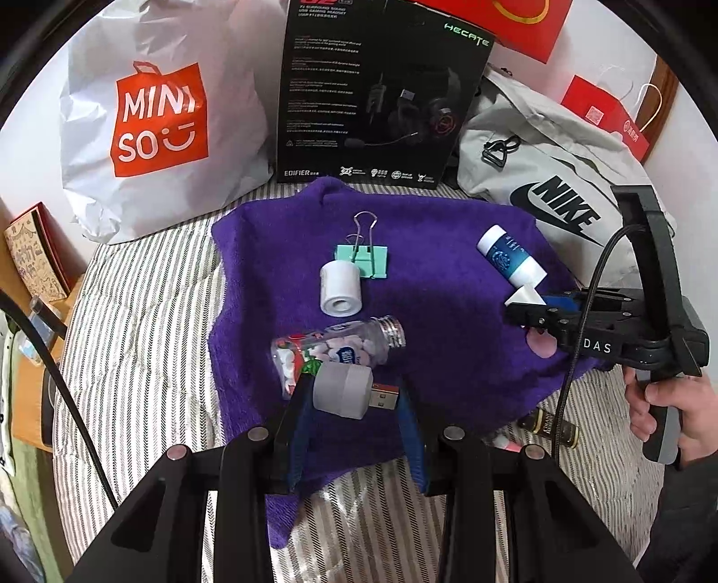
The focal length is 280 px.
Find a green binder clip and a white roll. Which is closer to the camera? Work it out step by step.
Green binder clip: pixel (370, 258), depth ≈ 22.1 cm
White roll: pixel (340, 298), depth ≈ 18.6 cm
Depths: 18.6 < 22.1
Closer: white roll
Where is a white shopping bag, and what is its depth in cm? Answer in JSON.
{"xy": [163, 132], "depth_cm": 13.1}
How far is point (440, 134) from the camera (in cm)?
26.4
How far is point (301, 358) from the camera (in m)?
0.15
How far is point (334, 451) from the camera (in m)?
0.15
